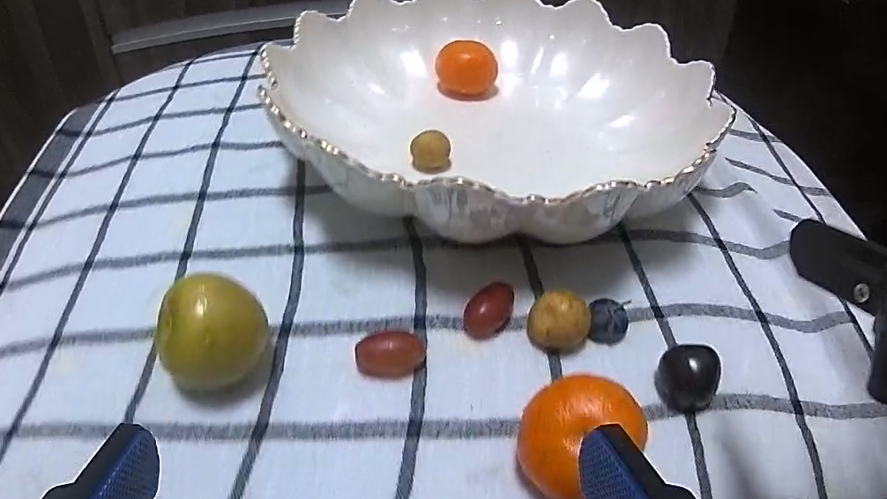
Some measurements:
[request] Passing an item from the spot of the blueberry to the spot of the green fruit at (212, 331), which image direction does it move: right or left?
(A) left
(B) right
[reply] A
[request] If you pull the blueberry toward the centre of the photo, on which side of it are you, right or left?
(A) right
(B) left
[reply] B
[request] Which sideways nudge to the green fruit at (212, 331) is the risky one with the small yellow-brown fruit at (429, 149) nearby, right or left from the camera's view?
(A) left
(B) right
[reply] B
